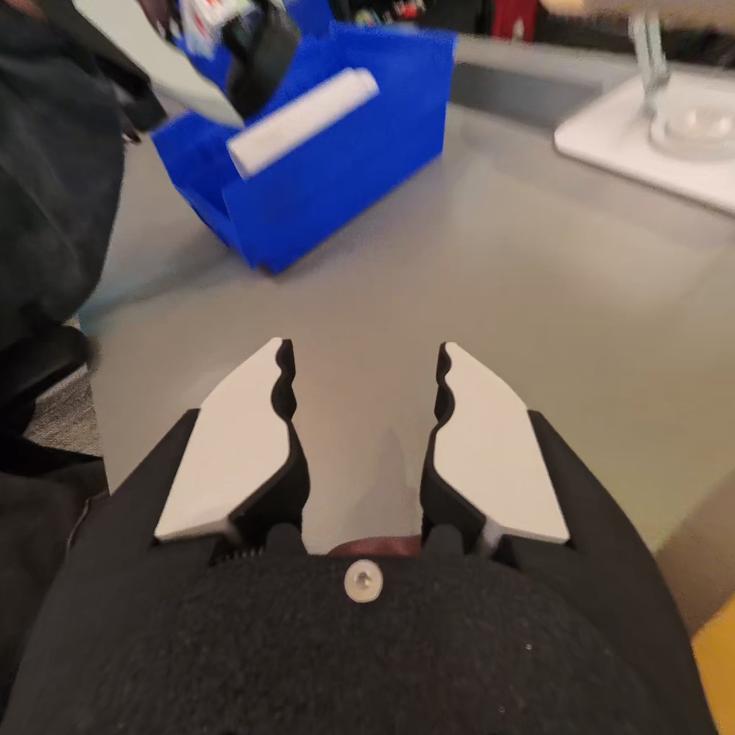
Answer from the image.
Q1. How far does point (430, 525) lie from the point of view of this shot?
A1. 0.195 m

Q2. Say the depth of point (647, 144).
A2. 0.315 m

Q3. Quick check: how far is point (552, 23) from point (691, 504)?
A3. 3.084 m

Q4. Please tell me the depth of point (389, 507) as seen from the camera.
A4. 0.206 m

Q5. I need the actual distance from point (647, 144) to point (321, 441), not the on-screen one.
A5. 0.438 m

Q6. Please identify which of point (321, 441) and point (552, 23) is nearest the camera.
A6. point (321, 441)

